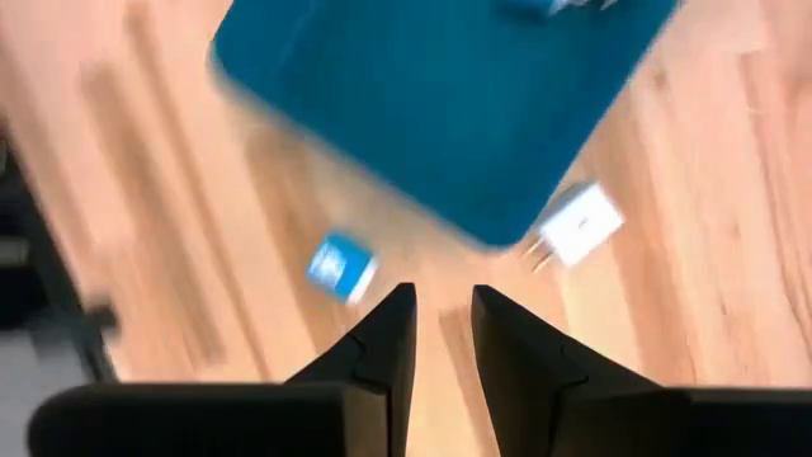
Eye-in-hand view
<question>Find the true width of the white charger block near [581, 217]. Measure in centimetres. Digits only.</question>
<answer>4.8</answer>
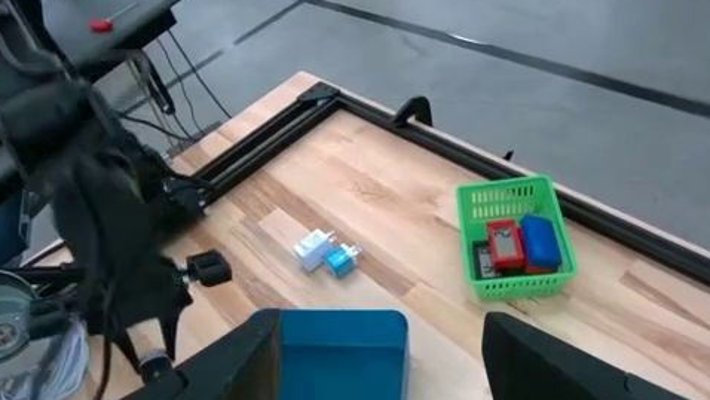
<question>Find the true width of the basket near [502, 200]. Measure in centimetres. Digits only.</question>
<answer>11.6</answer>
